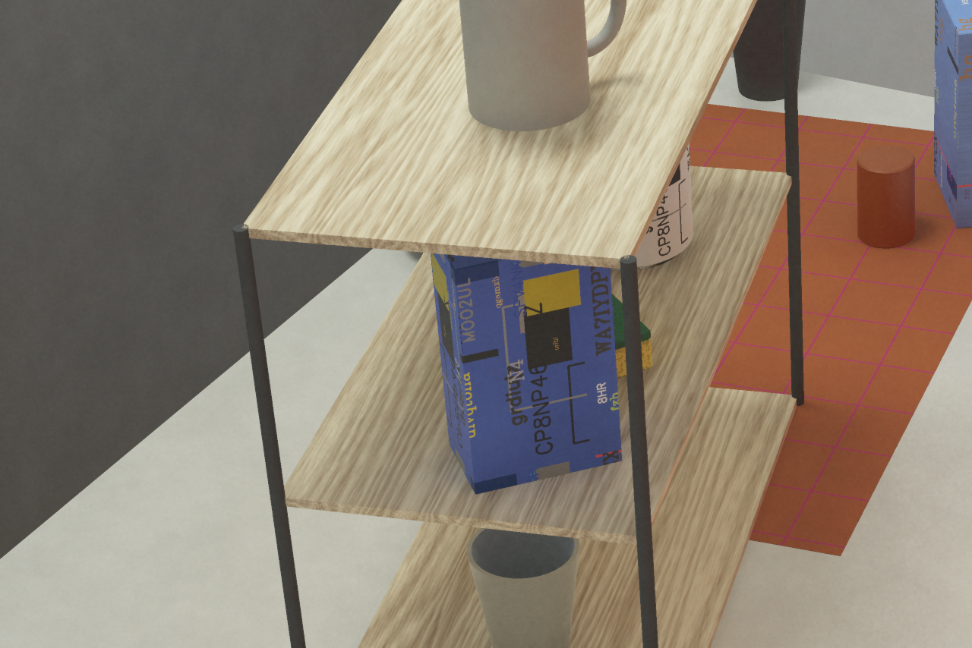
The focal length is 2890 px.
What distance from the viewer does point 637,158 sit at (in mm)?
1699

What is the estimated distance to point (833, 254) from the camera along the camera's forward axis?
234.3 centimetres

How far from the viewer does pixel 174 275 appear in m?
2.612

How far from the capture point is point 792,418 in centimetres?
214.5

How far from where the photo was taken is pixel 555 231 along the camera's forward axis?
1.632 meters

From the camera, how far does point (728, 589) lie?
1.963 metres

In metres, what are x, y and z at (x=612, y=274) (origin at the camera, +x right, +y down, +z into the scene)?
(0.086, -0.034, 1.959)

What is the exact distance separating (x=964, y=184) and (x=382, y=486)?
2.503 feet

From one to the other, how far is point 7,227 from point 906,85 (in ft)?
3.007

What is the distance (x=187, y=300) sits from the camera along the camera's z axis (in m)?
2.639

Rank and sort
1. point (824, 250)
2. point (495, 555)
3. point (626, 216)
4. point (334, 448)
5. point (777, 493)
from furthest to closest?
point (824, 250) → point (777, 493) → point (495, 555) → point (334, 448) → point (626, 216)

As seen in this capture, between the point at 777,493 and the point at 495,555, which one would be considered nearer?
the point at 495,555

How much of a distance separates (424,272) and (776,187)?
0.262 m

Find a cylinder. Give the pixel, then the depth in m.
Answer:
[885, 196], 2.318 m

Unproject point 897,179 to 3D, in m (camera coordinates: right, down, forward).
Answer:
(0.330, -0.116, 2.311)

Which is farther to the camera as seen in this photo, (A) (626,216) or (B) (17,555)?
(B) (17,555)

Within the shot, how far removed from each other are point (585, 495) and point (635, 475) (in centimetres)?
7.4

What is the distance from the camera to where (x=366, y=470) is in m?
1.780
